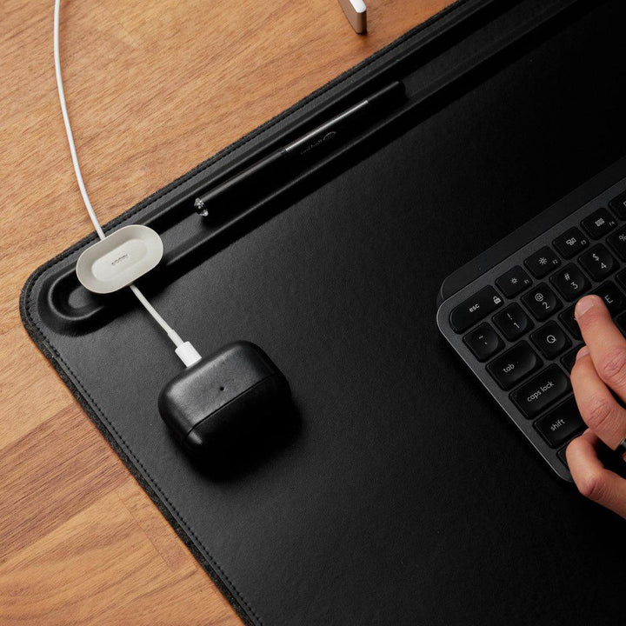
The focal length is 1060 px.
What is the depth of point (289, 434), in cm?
57.5
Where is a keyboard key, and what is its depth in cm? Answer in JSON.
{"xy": [542, 391], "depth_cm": 56.0}
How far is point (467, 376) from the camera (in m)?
0.582
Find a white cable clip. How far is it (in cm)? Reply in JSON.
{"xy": [119, 259], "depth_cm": 60.1}
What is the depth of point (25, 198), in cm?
62.3
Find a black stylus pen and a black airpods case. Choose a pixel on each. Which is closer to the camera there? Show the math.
Black stylus pen: pixel (302, 147), depth ≈ 61.8 cm
Black airpods case: pixel (224, 399), depth ≈ 55.3 cm
Compare the depths: 55.3 < 61.8
Answer: black airpods case
